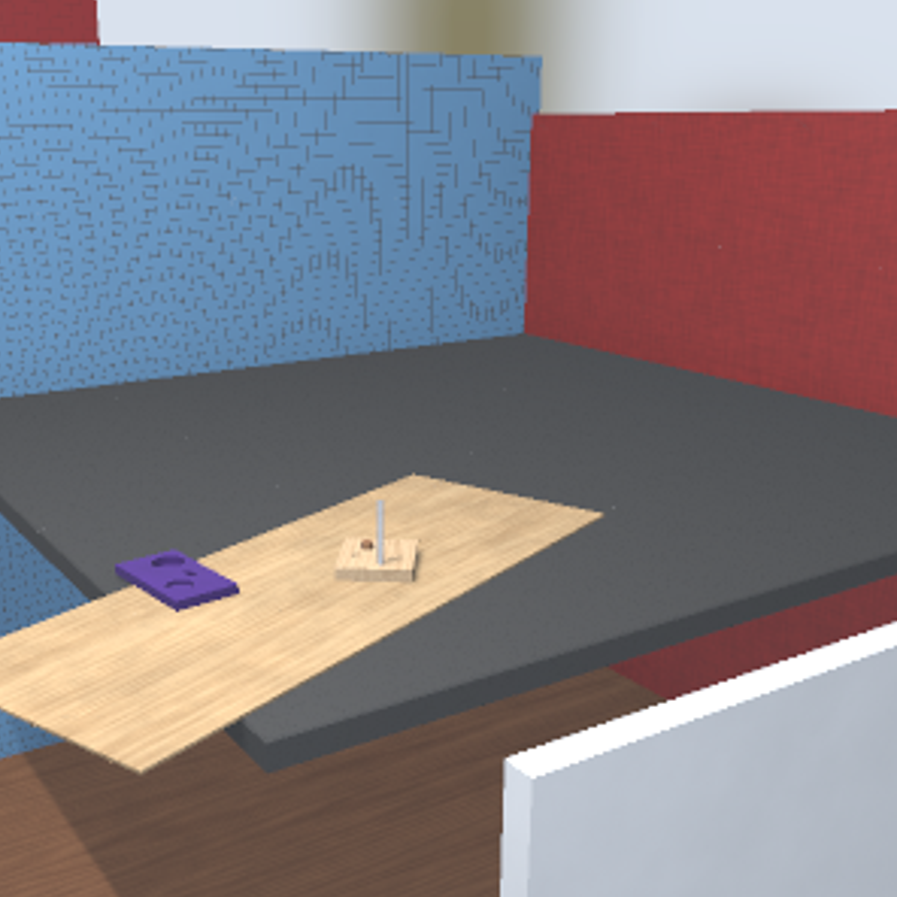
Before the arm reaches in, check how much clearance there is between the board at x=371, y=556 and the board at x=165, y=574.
9.0 centimetres.
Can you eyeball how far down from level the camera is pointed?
15°.
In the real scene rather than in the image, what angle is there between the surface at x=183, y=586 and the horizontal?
2°.
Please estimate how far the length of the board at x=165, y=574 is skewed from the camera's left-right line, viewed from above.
48°.
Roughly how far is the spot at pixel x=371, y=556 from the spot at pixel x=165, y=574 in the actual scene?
19.0 centimetres.
